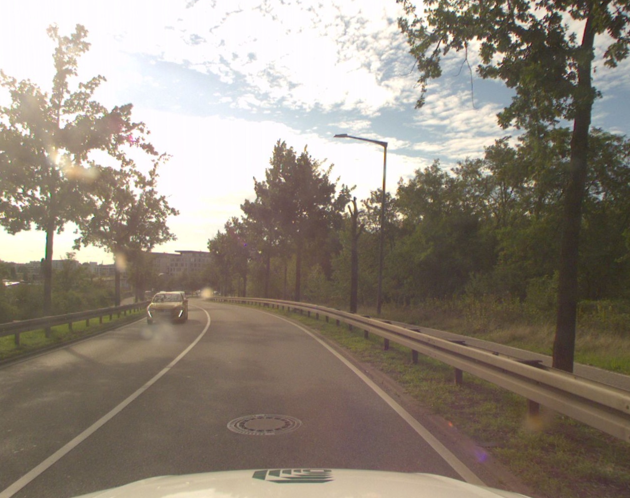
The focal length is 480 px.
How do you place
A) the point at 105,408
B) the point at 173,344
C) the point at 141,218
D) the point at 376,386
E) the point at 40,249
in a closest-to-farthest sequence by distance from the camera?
the point at 105,408 < the point at 376,386 < the point at 173,344 < the point at 40,249 < the point at 141,218

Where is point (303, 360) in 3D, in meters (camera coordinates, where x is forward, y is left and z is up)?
(10.04, 0.28, -2.32)

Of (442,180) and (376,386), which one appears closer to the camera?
(376,386)

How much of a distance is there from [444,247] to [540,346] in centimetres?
3078

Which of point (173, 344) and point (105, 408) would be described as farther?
point (173, 344)

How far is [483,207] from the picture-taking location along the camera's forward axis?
111 feet

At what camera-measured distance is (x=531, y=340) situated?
39.9 feet

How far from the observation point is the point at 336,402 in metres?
6.30

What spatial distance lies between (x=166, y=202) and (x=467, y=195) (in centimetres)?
2248

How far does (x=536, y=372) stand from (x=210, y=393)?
14.3ft

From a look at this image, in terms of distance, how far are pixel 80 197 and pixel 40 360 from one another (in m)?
6.88

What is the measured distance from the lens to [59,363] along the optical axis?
33.5 ft

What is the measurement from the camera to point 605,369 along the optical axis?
900 cm

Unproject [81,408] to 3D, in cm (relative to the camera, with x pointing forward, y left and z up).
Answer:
(608, 311, -208)

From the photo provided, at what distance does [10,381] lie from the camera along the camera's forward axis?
8.19m

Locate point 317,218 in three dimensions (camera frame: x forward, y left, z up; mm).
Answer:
(29566, -17, 1780)

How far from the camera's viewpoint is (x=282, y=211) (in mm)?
26926

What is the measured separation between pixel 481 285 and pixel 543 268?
13.8ft

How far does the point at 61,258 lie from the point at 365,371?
4202 cm

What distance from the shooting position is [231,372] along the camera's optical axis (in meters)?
8.64

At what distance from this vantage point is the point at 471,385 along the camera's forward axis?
704cm

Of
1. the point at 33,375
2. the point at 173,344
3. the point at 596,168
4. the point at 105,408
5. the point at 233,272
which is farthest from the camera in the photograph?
the point at 233,272

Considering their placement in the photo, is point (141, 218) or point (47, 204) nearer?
point (47, 204)
